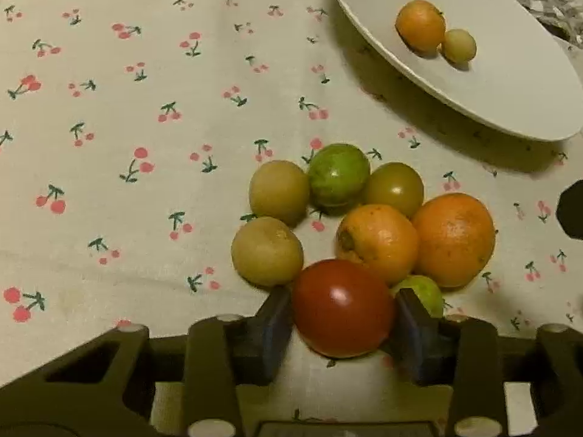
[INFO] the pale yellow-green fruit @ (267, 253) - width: 2.5 cm
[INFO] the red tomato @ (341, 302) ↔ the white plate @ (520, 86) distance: 25.0 cm
